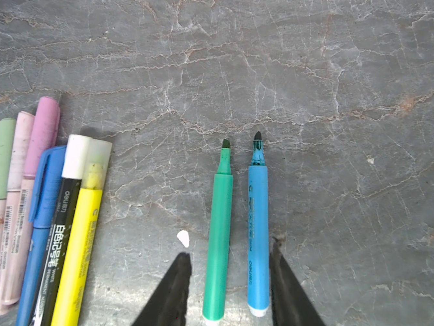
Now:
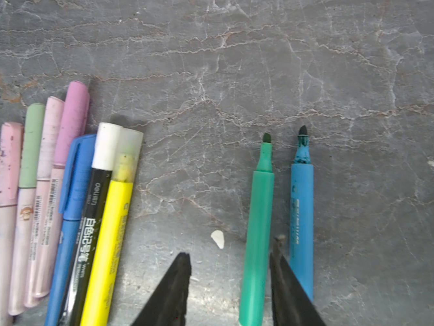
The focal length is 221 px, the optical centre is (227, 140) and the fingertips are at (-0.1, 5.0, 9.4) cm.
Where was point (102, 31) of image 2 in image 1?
[73, 49]
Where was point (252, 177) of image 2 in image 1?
[214, 179]
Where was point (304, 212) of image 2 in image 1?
[260, 209]
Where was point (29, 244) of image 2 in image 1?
out of view
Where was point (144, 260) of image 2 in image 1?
[113, 262]
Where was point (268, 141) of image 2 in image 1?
[227, 147]
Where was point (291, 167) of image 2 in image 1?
[248, 169]
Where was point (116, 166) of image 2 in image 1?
[85, 175]
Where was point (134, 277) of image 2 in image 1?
[104, 280]
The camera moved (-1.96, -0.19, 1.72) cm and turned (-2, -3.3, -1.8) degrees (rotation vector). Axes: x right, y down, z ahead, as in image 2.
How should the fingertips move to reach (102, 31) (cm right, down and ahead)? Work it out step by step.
Same point in image 1: (73, 49)
Lens distortion: small, but non-square pixels can throw off triangulation
Depth by eye ≈ 18.2 cm
Right of the camera ≈ -10.3 cm
Down from the camera ≈ -8.4 cm
Offset = (right, down, depth) − fingertips = (-10.3, -8.4, 18.2) − (-0.1, 5.0, 9.4) = (-10.2, -13.4, 8.8) cm
Between the fingers? no
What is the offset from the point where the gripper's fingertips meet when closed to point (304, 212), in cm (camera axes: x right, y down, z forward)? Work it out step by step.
Same point in image 1: (260, 209)
Lens distortion: small
Corrected for the turn = (260, 209) rotated by (2, 3.3, 1.8) degrees = (271, 202)
Shift in x = 271 − 304 = -33 px
Pixels from centre = 271 − 227 = 44 px
Depth = (focal length × move right − pixels from centre × move ahead) / shift = (221 × (-1.96) − 44 × 1.72) / (-33) = (-433.16 − 75.68) / (-33) = -508.84 / (-33) = 15.4 cm
Right of the camera ≈ 5.4 cm
Down from the camera ≈ 4.7 cm
Offset = (right, down, depth) − fingertips = (5.4, 4.7, 15.4) − (-0.1, 5.0, 9.4) = (5.5, -0.3, 6.0) cm
Between the fingers? no
